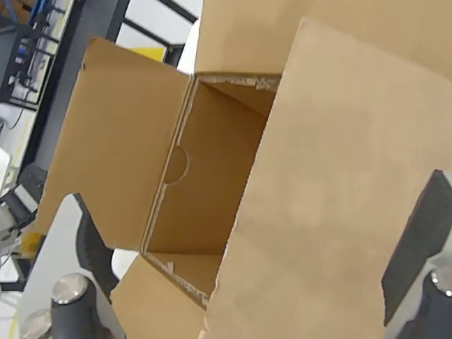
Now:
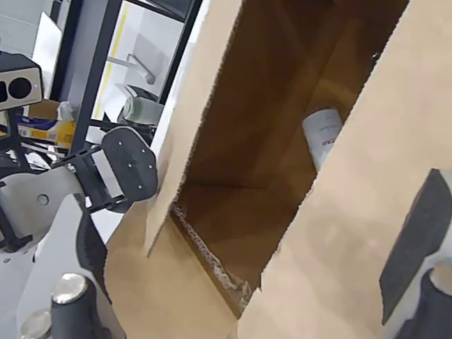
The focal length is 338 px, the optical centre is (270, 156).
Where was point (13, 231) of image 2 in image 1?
hidden
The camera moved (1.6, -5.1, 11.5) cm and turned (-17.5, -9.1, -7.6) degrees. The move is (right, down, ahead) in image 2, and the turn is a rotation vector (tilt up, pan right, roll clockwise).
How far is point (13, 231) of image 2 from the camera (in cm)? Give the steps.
In image 1: hidden, so can't triangulate
Estimated depth ≈ 23.4 cm
